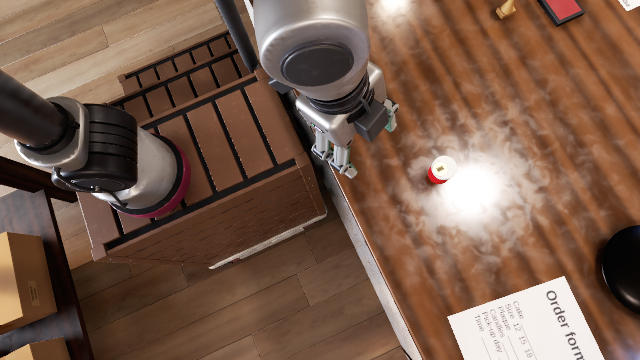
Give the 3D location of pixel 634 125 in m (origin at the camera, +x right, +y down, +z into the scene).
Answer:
(0.578, -0.100, 0.710)

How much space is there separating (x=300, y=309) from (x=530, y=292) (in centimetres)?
107.8

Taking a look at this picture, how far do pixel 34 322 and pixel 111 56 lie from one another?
124.6 centimetres

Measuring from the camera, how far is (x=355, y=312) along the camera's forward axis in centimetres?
156.3

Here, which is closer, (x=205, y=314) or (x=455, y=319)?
(x=455, y=319)

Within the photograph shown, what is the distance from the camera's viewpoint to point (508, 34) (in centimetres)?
77.1

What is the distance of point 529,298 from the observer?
651 mm

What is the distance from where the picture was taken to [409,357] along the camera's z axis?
1318mm

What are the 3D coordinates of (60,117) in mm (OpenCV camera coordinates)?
(-362, -87, 540)

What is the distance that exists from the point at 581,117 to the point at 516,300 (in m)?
0.362

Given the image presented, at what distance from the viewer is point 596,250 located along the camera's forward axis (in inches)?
26.09

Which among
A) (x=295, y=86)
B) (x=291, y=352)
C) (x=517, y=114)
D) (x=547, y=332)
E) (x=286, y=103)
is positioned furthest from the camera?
(x=286, y=103)

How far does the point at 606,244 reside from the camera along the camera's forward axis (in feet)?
2.128

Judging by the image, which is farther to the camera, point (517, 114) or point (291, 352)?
point (291, 352)

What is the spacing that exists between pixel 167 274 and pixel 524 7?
5.133 feet

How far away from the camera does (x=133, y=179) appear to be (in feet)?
2.135

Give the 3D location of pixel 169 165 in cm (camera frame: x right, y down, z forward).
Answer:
(-30.1, -2.9, 77.3)

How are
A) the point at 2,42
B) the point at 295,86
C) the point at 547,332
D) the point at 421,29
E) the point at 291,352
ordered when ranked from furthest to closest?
1. the point at 2,42
2. the point at 291,352
3. the point at 421,29
4. the point at 547,332
5. the point at 295,86

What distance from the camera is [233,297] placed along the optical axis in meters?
1.608

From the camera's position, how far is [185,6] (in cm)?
196.9

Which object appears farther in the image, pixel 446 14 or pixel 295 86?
pixel 446 14

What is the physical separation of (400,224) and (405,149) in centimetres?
14.2

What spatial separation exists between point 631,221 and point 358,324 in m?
1.087
